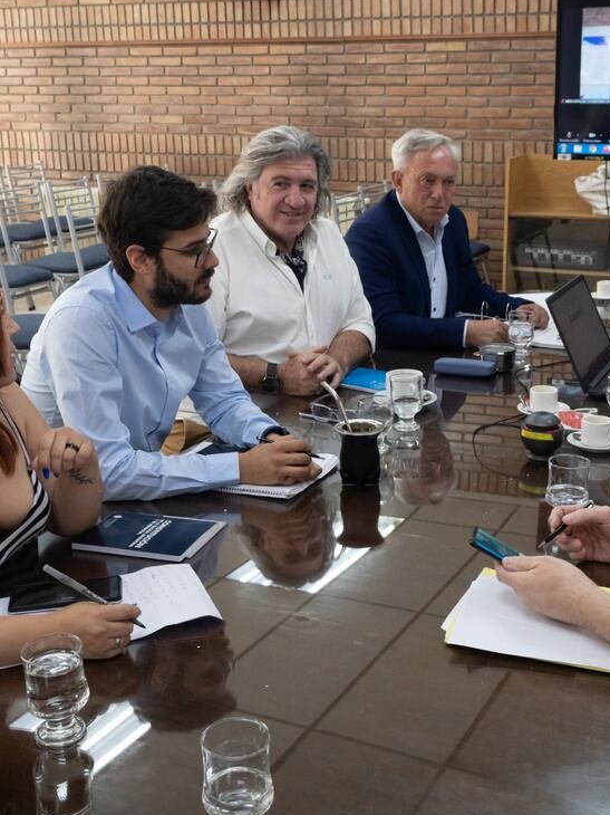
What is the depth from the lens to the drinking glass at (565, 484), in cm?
206.8
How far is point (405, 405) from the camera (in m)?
2.55
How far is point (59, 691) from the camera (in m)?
1.32
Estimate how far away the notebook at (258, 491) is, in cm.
210.0
